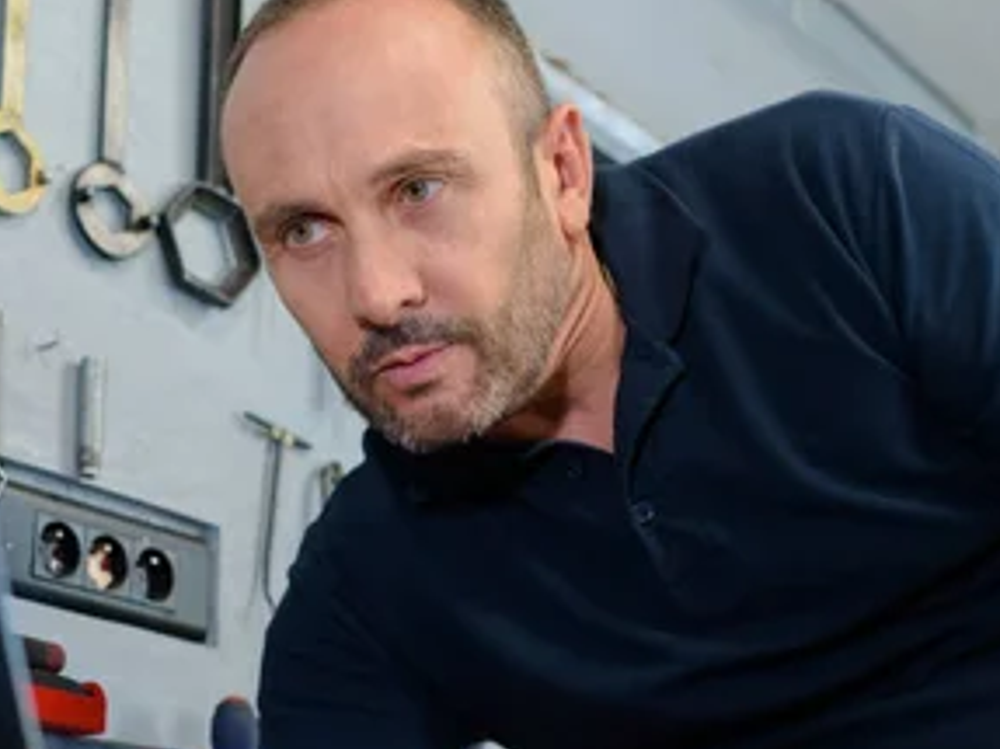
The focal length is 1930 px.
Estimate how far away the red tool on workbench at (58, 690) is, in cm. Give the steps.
Opposite edges: (60, 644), (60, 736)
True size parallel to the image plane: about 6.1 cm
Size in the image = 736 - 644 = 92 px
Depth = focal length * true size / size in the image = 1930 * 6.1 / 92 = 128.0 cm
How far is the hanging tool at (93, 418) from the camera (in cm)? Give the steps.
Opposite edges: (91, 356), (88, 479)
True size parallel to the image plane: about 10.0 cm
Size in the image = sqrt((91 - 88)^2 + (479 - 356)^2) = 123 px
Depth = focal length * true size / size in the image = 1930 * 10.0 / 123 = 156.9 cm
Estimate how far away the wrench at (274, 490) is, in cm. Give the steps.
Opposite edges: (254, 412), (271, 609)
True size parallel to the image plane: about 18.0 cm
Size in the image = sqrt((271 - 254)^2 + (609 - 412)^2) = 198 px
Depth = focal length * true size / size in the image = 1930 * 18.0 / 198 = 175.5 cm
